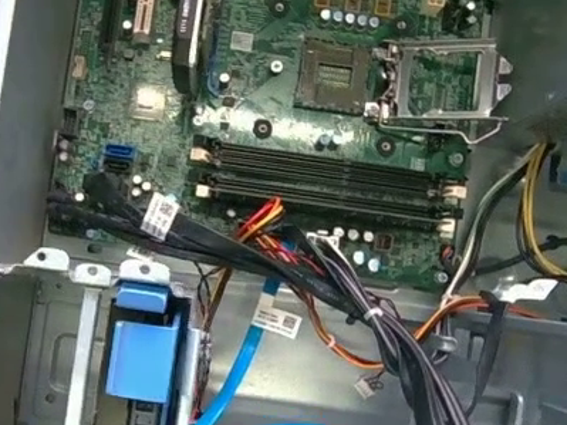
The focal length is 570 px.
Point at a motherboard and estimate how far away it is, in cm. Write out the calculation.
Location: (323, 60)
Endpoints: (75, 39), (488, 110)
Span in pixels = sqrt((488 - 75)**2 + (110 - 39)**2) = 419 px
True span ~ 24.4 cm
Distance from the camera = focal length * true span / span in pixels = 570 * 24.4 / 419 = 33.2 cm
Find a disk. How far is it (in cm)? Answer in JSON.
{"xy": [141, 363], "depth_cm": 19.6}
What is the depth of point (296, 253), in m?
0.284
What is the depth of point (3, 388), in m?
0.308
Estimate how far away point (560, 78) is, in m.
0.268
